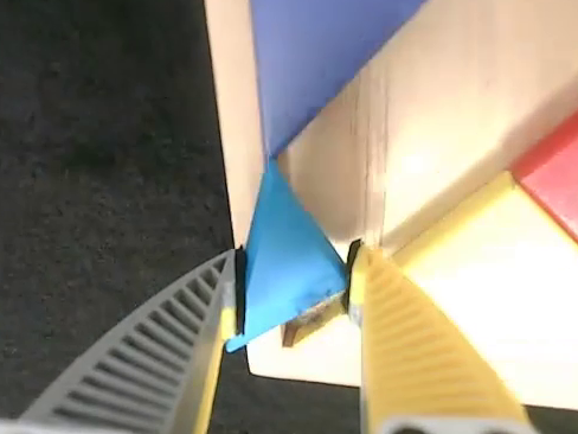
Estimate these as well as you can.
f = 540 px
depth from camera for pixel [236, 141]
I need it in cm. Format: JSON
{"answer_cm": 12.7}
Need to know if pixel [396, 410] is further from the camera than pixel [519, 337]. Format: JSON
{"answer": false}
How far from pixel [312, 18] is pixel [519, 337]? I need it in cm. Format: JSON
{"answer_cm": 9.0}
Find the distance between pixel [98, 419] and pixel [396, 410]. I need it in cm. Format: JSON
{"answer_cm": 4.4}
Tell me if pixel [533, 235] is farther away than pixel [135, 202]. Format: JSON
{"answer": false}
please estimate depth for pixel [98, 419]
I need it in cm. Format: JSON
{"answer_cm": 8.0}
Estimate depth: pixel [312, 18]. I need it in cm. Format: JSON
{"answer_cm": 11.1}
